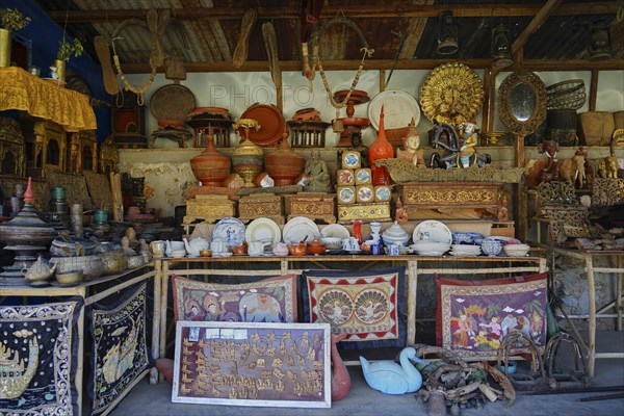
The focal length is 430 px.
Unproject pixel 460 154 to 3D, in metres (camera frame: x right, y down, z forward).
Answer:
(1.50, -0.54, 4.38)

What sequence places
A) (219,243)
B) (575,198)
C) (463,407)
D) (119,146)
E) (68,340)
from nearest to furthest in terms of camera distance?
(68,340), (463,407), (219,243), (575,198), (119,146)

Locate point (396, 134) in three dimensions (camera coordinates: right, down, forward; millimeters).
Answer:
(1071, -926, 5473)

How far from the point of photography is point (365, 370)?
3.43 meters

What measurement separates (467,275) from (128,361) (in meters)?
3.65

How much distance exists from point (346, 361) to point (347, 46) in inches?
159

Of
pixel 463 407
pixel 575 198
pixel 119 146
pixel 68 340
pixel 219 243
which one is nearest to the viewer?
pixel 68 340

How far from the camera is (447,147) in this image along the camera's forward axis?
174 inches

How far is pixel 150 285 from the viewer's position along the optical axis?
4.42 meters

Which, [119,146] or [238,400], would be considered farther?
[119,146]

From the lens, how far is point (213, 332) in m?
3.34

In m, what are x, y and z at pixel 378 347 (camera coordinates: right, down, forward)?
(0.62, 1.31, 4.06)

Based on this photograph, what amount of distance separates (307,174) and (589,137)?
3839 millimetres

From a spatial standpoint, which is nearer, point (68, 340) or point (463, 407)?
point (68, 340)

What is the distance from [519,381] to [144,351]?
3.01m

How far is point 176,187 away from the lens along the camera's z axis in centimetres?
552

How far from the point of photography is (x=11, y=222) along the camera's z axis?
291 cm

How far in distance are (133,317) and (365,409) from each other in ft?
6.12

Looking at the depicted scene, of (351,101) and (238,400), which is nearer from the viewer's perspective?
(238,400)

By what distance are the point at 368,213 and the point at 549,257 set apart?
2.22 meters

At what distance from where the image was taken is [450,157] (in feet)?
14.4

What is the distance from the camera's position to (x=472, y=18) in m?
5.31

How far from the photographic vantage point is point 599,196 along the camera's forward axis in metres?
4.96
